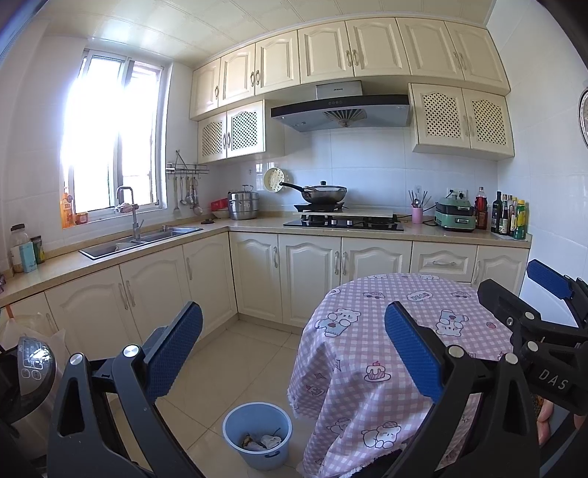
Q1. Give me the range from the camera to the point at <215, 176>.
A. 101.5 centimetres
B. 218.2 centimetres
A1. B

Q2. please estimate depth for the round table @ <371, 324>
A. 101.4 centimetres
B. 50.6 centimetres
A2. B

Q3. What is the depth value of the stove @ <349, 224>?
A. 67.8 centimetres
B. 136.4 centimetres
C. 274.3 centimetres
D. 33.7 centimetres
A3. B

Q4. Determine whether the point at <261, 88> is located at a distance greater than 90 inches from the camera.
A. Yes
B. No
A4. B

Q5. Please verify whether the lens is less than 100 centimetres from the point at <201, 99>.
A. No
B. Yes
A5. A

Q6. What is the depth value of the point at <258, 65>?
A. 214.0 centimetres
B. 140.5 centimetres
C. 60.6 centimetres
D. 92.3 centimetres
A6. B

